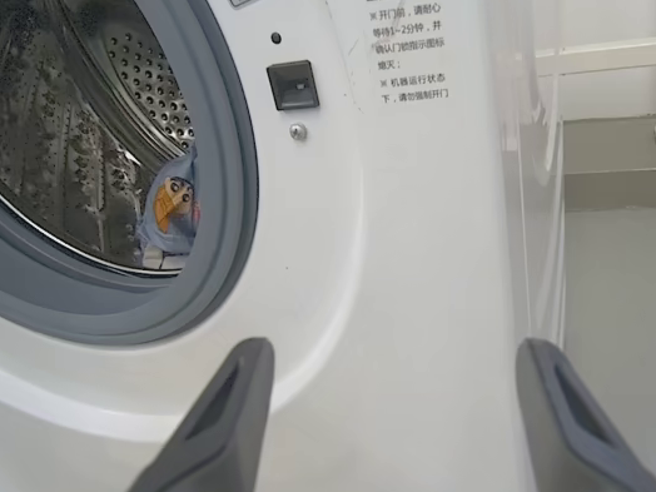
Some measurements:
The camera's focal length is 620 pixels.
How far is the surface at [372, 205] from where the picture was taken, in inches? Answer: Roughly 11.1 in
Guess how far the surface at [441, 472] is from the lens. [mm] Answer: Roughly 365 mm
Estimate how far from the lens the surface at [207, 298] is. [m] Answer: Roughly 0.377 m
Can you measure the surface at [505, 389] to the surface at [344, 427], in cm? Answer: Roughly 10.7 cm
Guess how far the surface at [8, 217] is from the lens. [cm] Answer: Roughly 49.7 cm
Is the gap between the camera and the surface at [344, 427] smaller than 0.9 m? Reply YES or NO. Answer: YES
